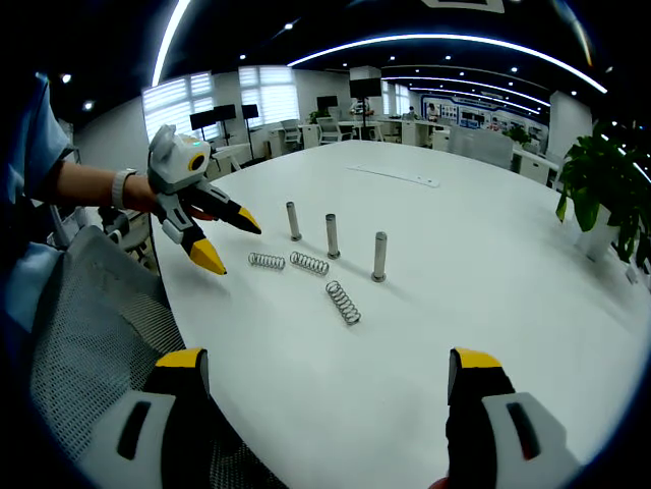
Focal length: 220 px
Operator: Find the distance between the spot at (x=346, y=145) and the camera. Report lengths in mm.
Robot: 1049mm.
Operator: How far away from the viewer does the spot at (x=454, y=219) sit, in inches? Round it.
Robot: Somewhere near 14in.
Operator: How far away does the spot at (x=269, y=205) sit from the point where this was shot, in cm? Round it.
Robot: Close to 45cm.
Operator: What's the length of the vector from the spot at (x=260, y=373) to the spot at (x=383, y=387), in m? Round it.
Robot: Somewhere around 0.11m.
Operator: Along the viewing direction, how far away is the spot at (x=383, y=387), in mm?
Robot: The spot at (x=383, y=387) sits about 144mm away.
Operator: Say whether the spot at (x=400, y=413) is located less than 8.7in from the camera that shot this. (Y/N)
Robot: Y
